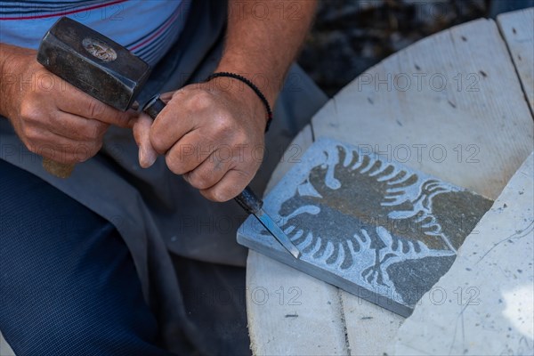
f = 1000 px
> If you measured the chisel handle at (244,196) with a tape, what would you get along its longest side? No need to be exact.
around 12 centimetres
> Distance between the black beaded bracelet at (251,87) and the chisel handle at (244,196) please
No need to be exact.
around 11 centimetres
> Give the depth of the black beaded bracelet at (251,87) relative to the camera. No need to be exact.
around 86 centimetres
